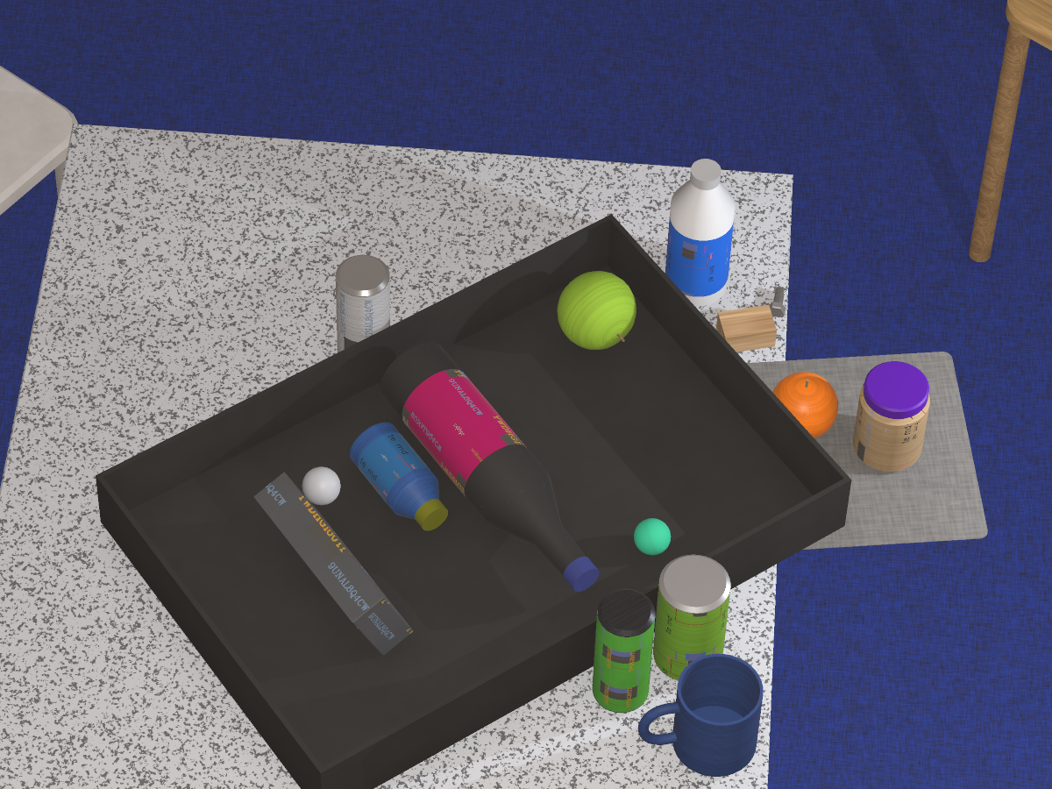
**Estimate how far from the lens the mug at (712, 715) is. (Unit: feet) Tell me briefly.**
It's 11.7 ft away.

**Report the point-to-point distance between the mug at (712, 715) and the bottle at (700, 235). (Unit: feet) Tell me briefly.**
That's roughly 1.7 ft.

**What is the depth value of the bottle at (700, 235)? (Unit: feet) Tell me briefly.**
It's about 12.4 ft away.

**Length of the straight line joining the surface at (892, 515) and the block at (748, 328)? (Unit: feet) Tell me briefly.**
About 0.8 ft.

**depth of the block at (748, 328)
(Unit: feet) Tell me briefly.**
About 12.5 ft.

